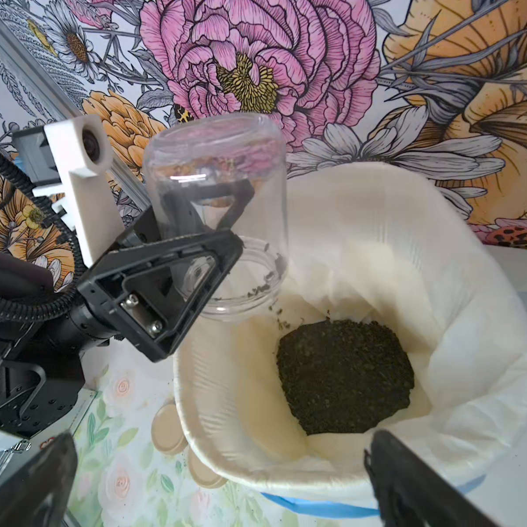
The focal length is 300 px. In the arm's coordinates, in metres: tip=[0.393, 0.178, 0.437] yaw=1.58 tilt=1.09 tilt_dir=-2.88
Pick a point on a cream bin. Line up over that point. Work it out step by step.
Cream bin: at (219, 460)
Spot straight below the gripper: (312, 462)
Error right in the picture ≈ -0.067 m
Error up in the picture ≈ 0.002 m
Picture right, in the arm's axes = (cos(yaw), sin(yaw)) = (cos(1.58), sin(1.58)) = (-0.009, 1.000)
Picture up, in the arm's axes = (-sin(yaw), cos(yaw)) = (-1.000, -0.009)
Move = error right × picture right + error up × picture up = -0.067 × (-0.009, 1.000) + 0.002 × (-1.000, -0.009) = (-0.001, -0.067) m
New position = tip + move = (0.393, 0.178) + (-0.001, -0.067) = (0.392, 0.111) m
Distance to move = √((-0.001)² + (-0.067)²) = 0.067 m
Already lined up (within 0.02 m)? 0.067 ≥ 0.02, so no
